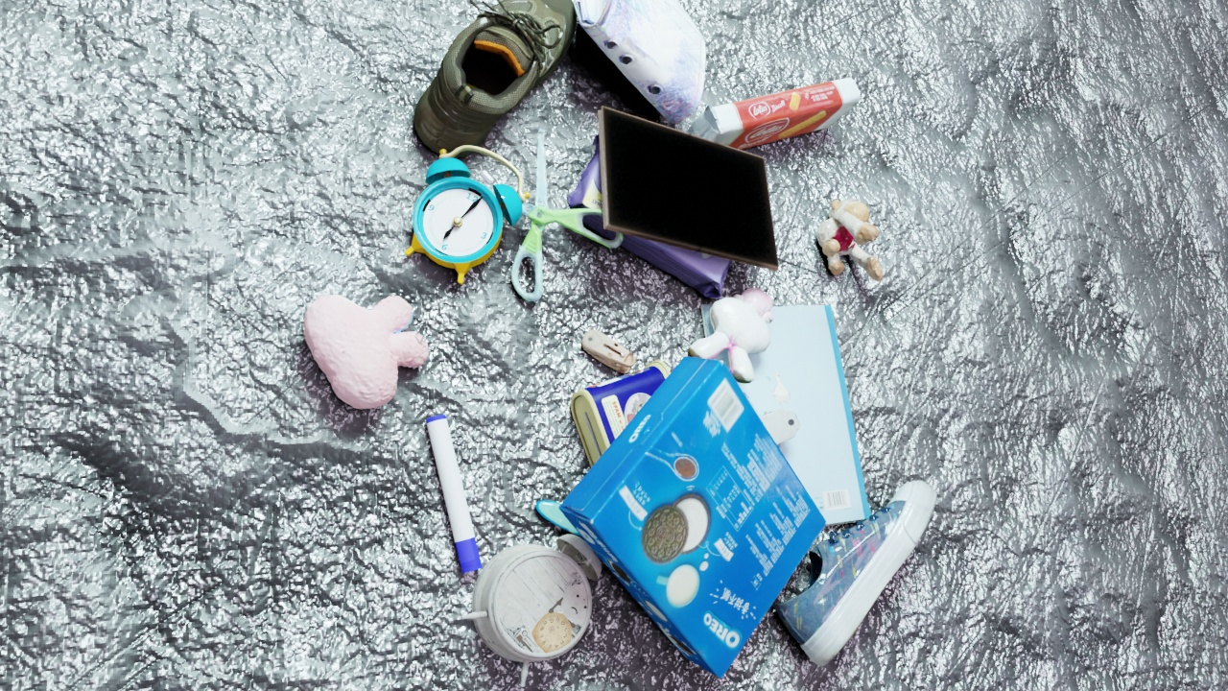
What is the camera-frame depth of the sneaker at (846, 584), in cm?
93.7
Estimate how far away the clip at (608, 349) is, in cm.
89.8
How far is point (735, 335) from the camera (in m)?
0.93
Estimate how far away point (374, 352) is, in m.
0.76
